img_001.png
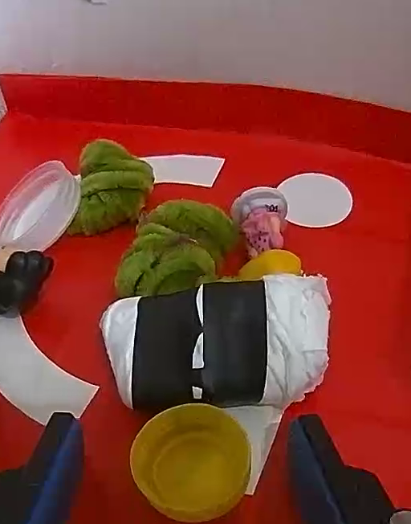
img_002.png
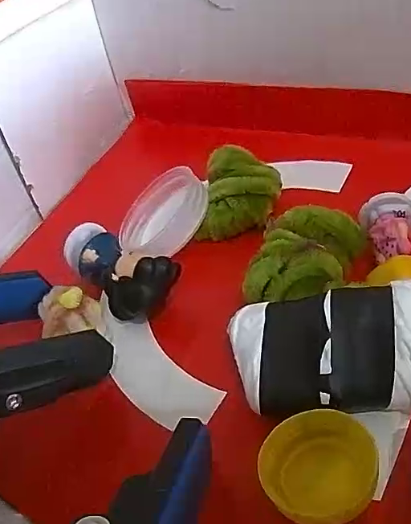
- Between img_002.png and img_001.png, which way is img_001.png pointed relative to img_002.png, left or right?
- Right.
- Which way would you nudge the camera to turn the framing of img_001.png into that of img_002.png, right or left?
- Left.
